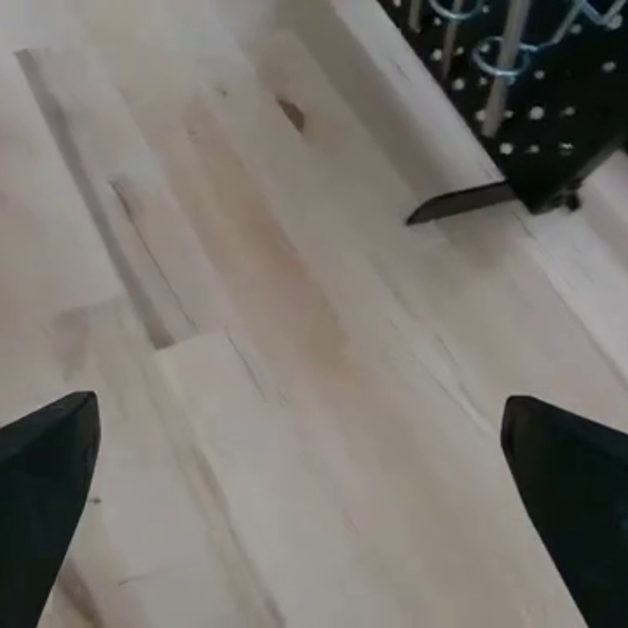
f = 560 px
vertical aim offset for the peg board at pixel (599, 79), gripper frame (centimetres) ... up by 6.8
lateral gap from the jaws to the peg board (centimetres) ... right by 14.7
the peg board camera depth (centimetres) ... 25.1
